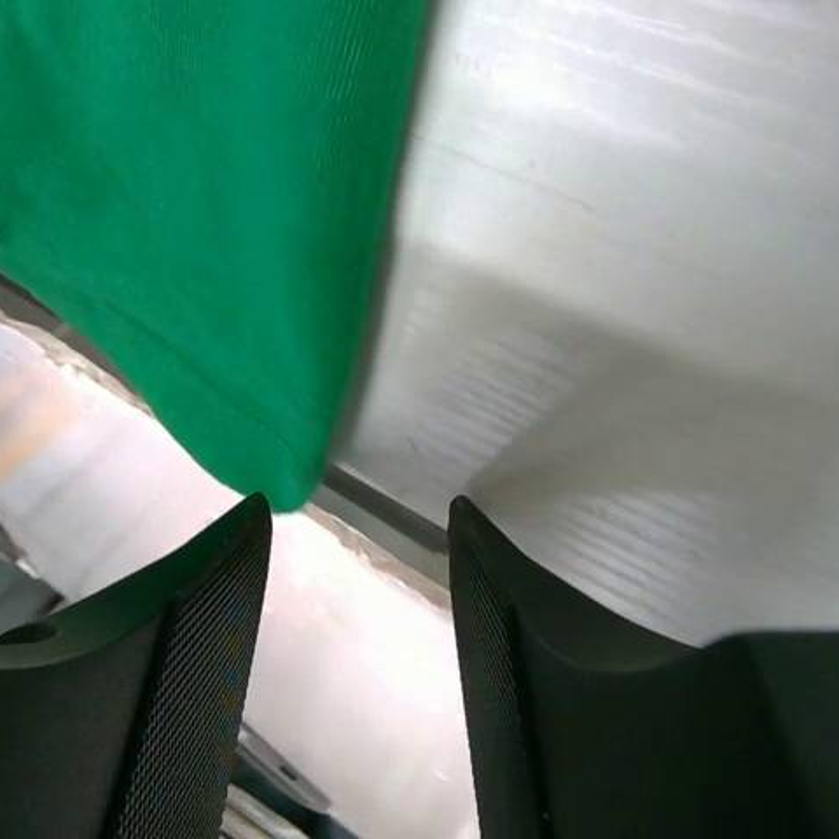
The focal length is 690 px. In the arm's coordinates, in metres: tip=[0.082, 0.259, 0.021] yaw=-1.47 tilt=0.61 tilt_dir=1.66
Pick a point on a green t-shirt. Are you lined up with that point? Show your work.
Green t-shirt: at (173, 166)
Going straight down, the gripper lands at: (390, 469)
Offset right in the image: about -0.044 m
Offset up in the image: about 0.062 m
Image right, in the arm's axes = (cos(yaw), sin(yaw)) = (cos(-1.47), sin(-1.47)) = (0.101, -0.995)
Image up, in the arm's axes = (-sin(yaw), cos(yaw)) = (0.995, 0.101)
Move = offset right * image right + offset up * image up = -0.044 * (0.101, -0.995) + 0.062 * (0.995, 0.101) = (0.057, 0.050) m
New position = tip + move = (0.082, 0.259) + (0.057, 0.050) = (0.139, 0.309) m
Length of the move = sqrt(0.057^2 + 0.050^2) = 0.076 m
Lined up (within 0.02 m)? 0.076 >= 0.02, so no
